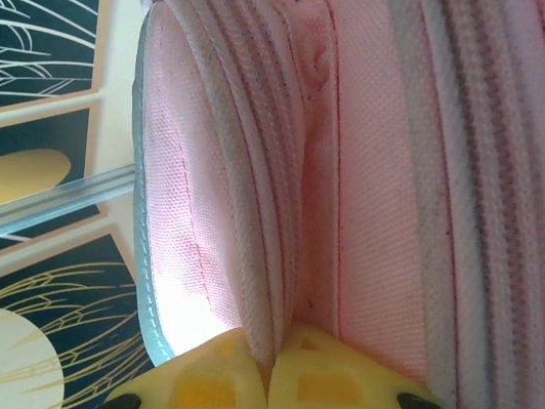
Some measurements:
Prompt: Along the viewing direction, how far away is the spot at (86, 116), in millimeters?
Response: About 587 millimeters

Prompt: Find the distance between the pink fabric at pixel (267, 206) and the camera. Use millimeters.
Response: About 80 millimeters

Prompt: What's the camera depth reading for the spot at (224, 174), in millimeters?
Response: About 80 millimeters

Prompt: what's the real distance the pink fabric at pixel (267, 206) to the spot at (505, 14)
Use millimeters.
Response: About 50 millimeters

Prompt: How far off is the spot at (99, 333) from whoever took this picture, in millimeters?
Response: About 689 millimeters

